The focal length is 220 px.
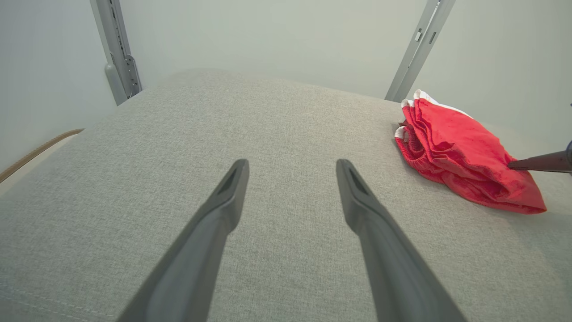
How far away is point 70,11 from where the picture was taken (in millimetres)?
505

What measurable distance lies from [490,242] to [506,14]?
76.9cm

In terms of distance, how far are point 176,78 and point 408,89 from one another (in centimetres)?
74.4

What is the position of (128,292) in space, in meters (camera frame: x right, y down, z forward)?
(-0.121, 0.106, 0.161)

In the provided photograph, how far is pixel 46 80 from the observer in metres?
0.475

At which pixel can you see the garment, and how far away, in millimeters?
(465, 157), 248 millimeters

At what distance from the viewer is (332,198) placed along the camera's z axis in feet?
0.787

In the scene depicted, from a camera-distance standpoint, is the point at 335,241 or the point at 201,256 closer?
the point at 201,256

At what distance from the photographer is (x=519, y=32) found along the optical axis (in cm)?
62.1

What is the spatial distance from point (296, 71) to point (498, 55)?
2.179 ft

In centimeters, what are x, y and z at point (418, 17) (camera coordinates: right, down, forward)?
(40.2, -41.4, 63.6)

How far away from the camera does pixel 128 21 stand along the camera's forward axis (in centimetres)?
71.2

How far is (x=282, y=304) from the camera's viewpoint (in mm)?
171

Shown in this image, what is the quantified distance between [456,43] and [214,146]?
2.683 feet

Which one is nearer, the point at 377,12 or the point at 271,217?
the point at 271,217

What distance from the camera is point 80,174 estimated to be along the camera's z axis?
0.726 feet

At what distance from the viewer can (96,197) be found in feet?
0.671

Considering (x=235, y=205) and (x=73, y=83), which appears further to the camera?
(x=73, y=83)
